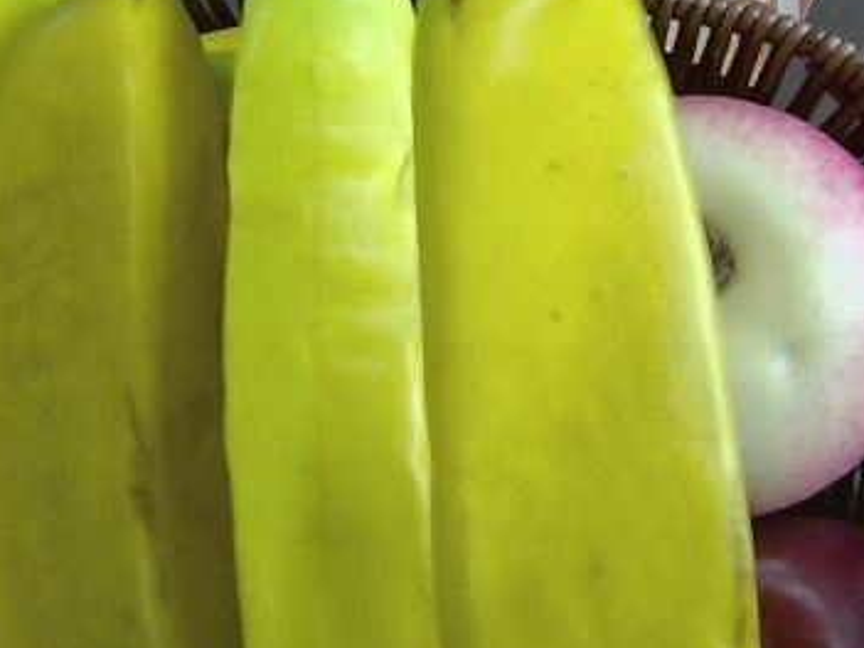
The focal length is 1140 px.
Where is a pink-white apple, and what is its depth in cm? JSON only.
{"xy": [816, 262], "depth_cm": 19.3}
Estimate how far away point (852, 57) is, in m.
0.23
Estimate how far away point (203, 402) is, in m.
0.19
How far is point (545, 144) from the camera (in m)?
0.11
